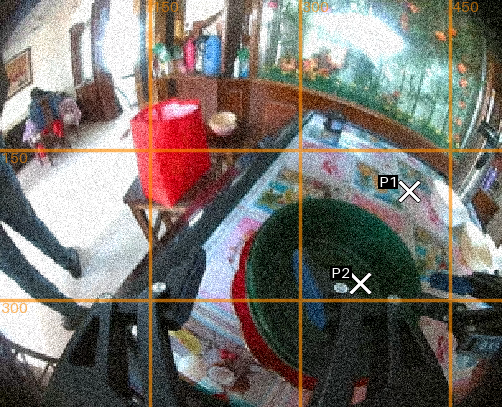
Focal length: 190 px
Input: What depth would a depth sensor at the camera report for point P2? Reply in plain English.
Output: The camera is separated from point P2 by 17.2 centimetres.
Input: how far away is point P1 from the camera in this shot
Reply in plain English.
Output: From where the picture was taken, point P1 is about 34.4 centimetres away.
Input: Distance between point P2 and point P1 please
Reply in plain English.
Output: The straight-line distance between point P2 and point P1 is 33.6 centimetres.
